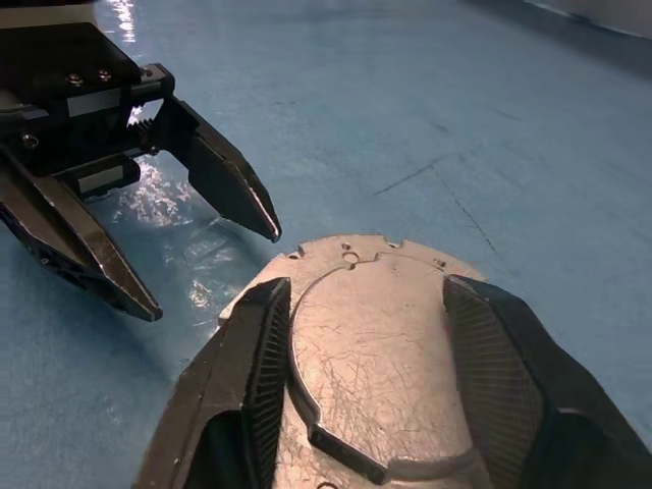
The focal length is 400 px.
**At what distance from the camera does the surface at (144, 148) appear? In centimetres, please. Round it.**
~18 centimetres

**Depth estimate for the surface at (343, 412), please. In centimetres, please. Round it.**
~8 centimetres

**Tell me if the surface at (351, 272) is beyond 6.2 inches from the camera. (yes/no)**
No

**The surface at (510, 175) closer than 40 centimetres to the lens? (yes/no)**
Yes

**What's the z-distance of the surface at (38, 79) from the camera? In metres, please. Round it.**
~0.13 metres

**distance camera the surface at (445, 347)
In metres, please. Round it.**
~0.10 metres

